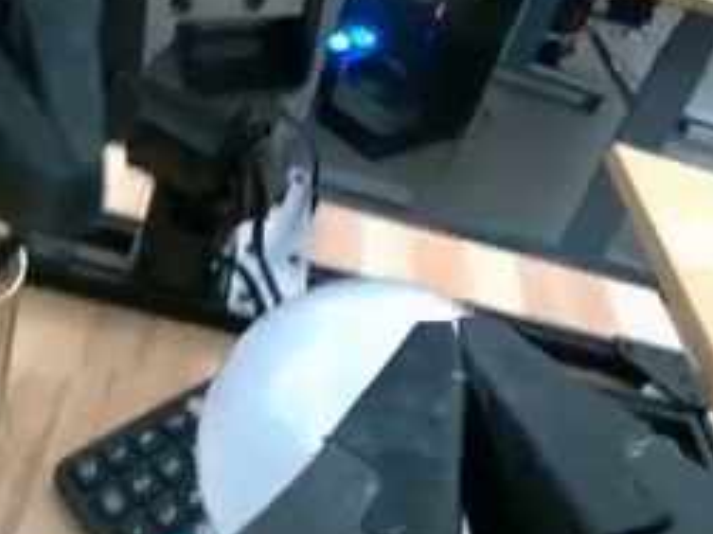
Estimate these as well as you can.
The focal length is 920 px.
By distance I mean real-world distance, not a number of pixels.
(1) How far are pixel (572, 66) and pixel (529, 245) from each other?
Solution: 51in.
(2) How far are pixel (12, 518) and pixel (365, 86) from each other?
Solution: 82in.
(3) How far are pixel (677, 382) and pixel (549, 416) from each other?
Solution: 25in.
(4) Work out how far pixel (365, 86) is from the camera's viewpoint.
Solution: 96in.
